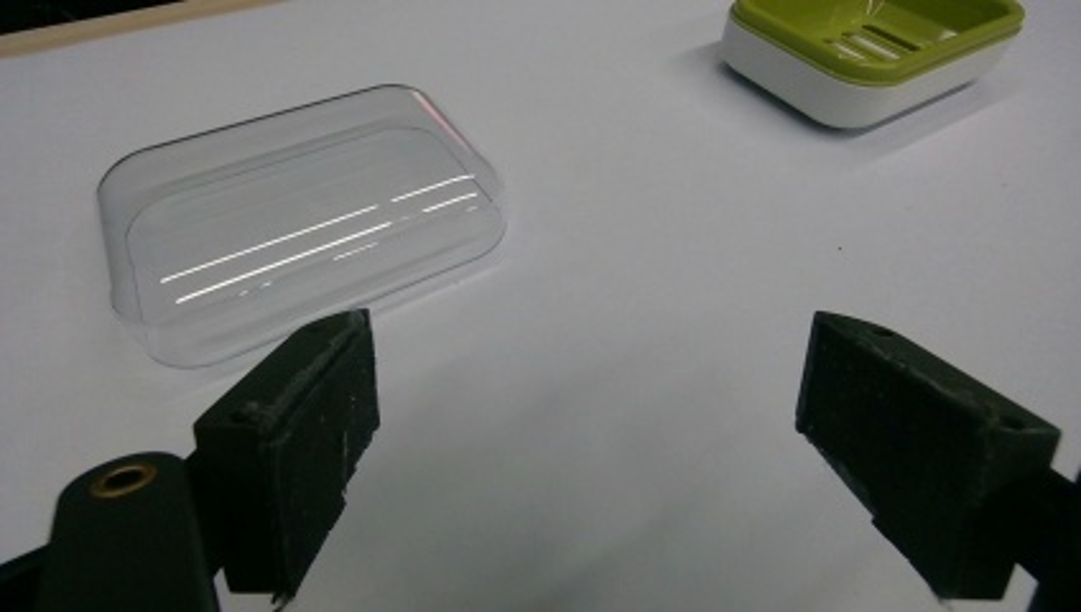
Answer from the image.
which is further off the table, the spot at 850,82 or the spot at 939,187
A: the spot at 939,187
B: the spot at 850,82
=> B
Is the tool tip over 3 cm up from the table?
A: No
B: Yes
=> B
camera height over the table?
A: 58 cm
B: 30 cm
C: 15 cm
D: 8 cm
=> C
